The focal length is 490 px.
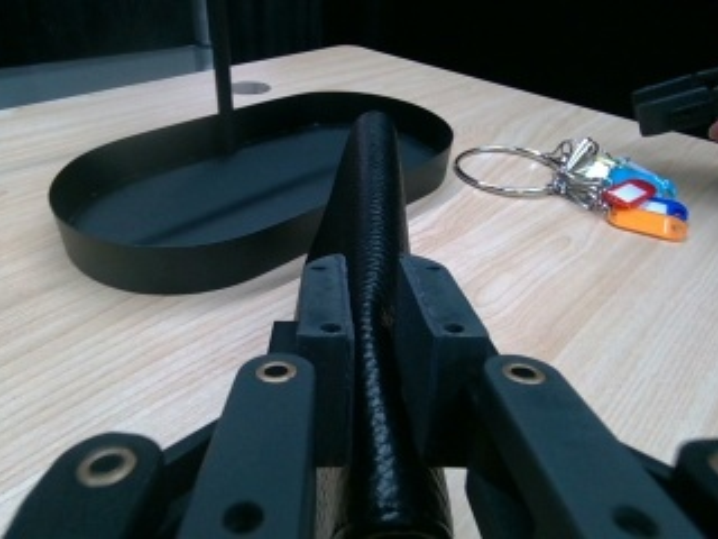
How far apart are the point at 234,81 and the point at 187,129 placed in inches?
9.06

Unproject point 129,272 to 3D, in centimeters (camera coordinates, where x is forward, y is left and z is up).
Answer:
(23.6, 11.6, -0.2)

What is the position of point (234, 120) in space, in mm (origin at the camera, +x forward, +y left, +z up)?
(368, 96, 115)

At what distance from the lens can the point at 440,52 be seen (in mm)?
1120

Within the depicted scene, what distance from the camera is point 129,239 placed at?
11.05 inches

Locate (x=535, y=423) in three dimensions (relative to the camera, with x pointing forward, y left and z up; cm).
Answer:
(6.3, -2.2, -1.9)

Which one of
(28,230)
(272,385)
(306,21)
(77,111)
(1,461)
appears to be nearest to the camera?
(272,385)

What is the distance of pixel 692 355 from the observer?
24.4 cm

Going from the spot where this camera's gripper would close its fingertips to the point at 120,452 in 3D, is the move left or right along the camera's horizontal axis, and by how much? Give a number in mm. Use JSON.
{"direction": "left", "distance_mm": 30}

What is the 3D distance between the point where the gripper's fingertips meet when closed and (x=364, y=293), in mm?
12

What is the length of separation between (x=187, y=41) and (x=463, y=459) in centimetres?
190.8

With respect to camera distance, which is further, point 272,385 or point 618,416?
point 618,416

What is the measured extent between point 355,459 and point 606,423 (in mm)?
164

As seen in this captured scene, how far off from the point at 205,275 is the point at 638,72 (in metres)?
0.846

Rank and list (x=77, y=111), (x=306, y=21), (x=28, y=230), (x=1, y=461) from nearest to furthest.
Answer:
(x=1, y=461)
(x=28, y=230)
(x=77, y=111)
(x=306, y=21)

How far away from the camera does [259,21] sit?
1805 millimetres

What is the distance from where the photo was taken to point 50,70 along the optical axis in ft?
4.496

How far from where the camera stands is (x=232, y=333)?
0.747 ft

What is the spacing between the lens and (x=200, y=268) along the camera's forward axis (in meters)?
0.239

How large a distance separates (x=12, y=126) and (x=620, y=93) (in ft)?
2.898

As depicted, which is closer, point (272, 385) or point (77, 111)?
point (272, 385)

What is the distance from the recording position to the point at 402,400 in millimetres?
92

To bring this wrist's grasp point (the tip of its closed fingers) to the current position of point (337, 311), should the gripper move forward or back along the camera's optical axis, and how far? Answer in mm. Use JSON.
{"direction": "back", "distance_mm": 28}

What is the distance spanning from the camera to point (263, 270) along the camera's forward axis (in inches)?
10.40

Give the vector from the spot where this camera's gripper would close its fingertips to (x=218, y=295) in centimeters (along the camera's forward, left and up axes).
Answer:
(13.6, 7.5, -0.7)

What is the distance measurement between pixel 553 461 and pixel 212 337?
191 mm

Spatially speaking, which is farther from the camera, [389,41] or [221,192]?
[389,41]
